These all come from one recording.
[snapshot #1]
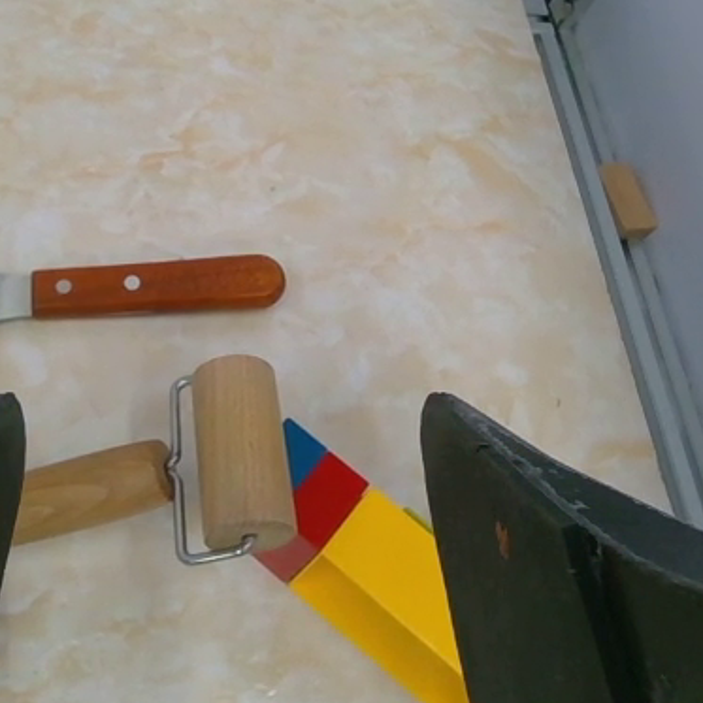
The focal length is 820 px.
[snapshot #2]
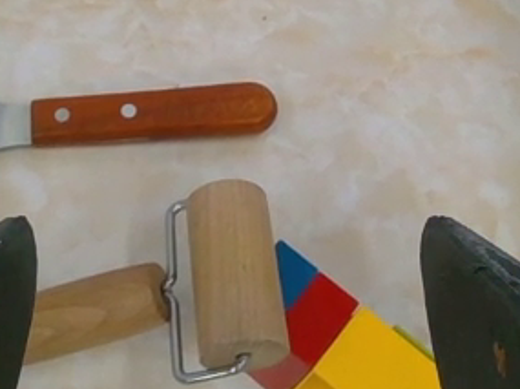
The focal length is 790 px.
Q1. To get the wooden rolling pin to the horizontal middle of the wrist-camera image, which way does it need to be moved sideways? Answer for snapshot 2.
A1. right

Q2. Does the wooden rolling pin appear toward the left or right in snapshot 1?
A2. left

